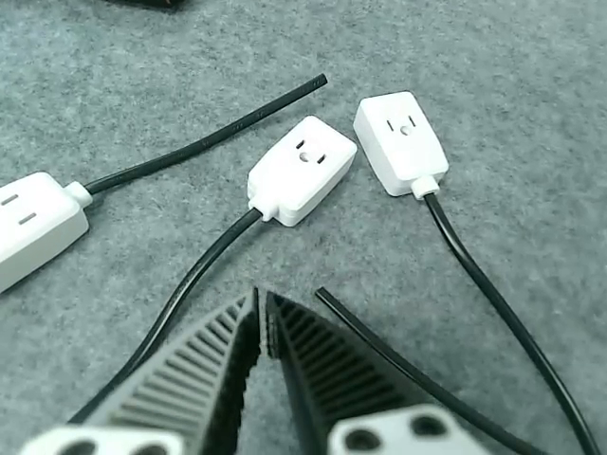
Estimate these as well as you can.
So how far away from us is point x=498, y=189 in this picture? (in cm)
21.6 centimetres
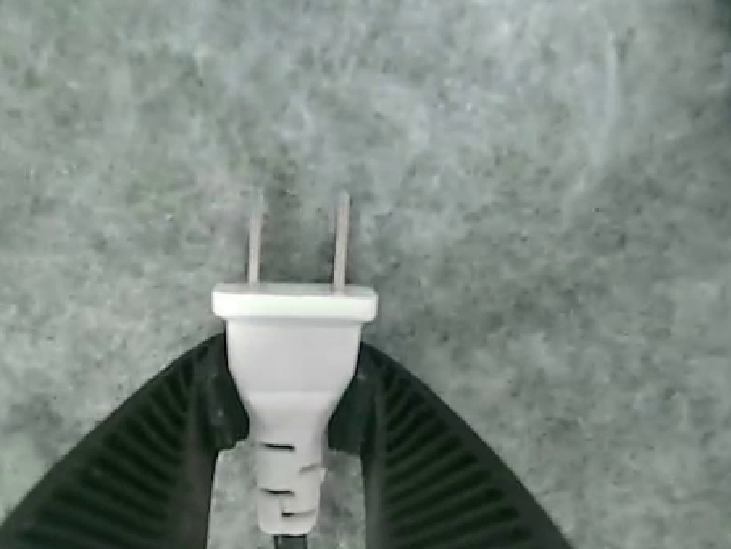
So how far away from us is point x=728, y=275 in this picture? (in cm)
12.3 centimetres
